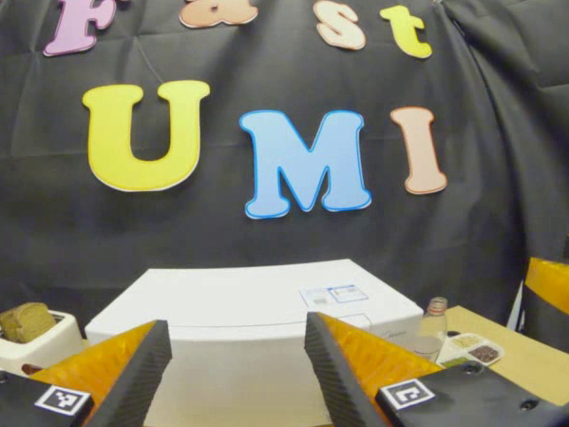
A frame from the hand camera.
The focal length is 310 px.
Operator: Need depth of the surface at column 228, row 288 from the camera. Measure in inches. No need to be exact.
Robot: Close to 18in.
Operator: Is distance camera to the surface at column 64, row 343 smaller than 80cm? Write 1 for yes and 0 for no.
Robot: 1
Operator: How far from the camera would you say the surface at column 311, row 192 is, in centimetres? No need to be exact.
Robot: The camera is 81cm from the surface at column 311, row 192.
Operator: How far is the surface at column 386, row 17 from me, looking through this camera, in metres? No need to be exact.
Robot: Close to 0.95m.
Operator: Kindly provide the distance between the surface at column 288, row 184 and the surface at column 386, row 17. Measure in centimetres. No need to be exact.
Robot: Roughly 92cm in a straight line.
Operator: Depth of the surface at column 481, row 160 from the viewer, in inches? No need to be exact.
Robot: Maybe 37in.
